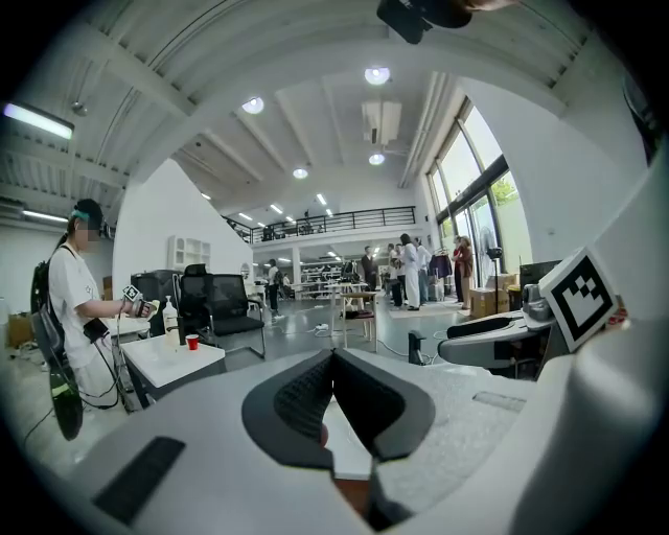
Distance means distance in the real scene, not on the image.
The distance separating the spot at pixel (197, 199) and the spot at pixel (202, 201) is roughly 16 centimetres.
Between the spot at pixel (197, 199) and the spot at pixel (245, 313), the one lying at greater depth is the spot at pixel (197, 199).
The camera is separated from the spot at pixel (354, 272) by 252 centimetres.
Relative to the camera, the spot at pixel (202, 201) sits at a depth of 316 centimetres.
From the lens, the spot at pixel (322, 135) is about 479 centimetres away.
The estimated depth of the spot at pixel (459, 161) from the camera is 294 centimetres.
